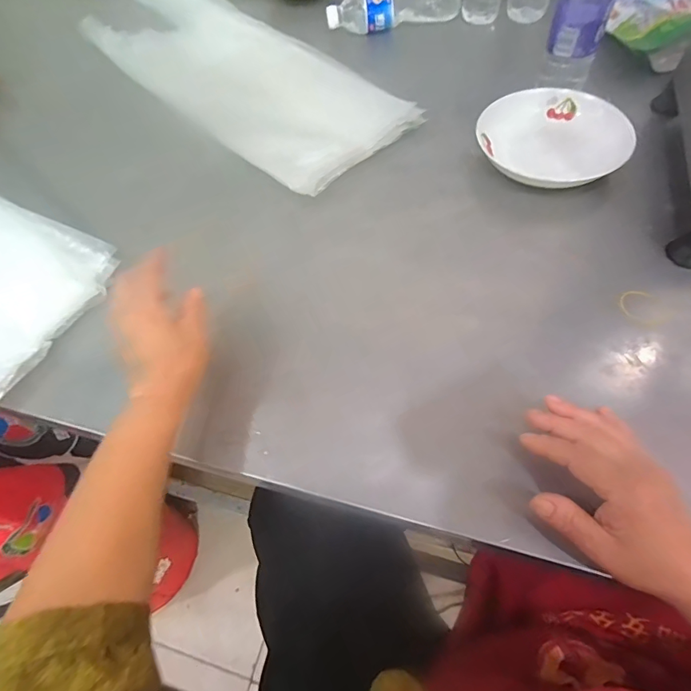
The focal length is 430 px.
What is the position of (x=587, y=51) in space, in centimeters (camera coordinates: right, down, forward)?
(32.0, -38.8, 56.4)

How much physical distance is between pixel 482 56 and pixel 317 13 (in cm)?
32.8

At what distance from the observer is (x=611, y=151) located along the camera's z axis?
50.3 centimetres

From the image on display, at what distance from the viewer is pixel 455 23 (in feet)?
2.496

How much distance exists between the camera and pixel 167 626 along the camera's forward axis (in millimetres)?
1003

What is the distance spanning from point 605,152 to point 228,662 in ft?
4.191

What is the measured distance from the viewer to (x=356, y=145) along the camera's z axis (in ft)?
1.908

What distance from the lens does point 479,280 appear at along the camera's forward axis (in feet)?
1.555

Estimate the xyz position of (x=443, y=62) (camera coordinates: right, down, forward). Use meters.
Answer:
(0.184, -0.534, 0.806)

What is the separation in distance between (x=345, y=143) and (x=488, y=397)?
0.394 metres

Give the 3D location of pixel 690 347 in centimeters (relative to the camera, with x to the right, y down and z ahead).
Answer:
(34.0, 0.2, 42.2)

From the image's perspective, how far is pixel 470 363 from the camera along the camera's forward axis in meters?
0.424

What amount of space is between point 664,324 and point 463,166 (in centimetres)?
30.7

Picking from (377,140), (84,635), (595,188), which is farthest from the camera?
(377,140)

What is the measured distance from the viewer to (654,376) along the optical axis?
40.5 centimetres

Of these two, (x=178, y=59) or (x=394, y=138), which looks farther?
(x=178, y=59)

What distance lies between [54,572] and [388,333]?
0.346 m

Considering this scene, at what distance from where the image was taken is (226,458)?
39.8 centimetres

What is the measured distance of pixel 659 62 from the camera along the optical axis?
2.135ft

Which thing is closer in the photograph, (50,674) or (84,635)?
(50,674)

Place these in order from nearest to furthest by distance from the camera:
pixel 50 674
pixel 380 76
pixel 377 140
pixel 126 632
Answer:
pixel 50 674 < pixel 126 632 < pixel 377 140 < pixel 380 76

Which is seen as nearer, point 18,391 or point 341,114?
point 18,391

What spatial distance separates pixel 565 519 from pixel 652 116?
61.3 centimetres
